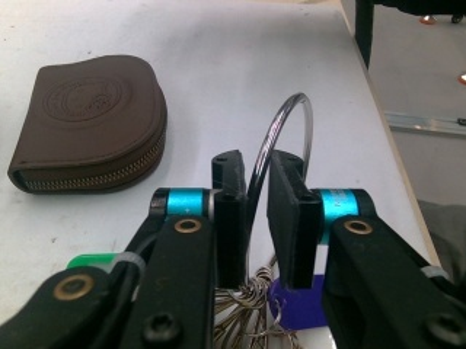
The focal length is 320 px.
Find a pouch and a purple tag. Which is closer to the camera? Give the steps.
Pouch: at (91, 144), depth ≈ 17.3 cm
Purple tag: at (303, 316), depth ≈ 13.3 cm
Depths: 13.3 < 17.3
Closer to the camera: purple tag
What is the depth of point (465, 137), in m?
1.146
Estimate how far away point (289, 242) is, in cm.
8.5
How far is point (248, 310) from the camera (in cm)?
13.5
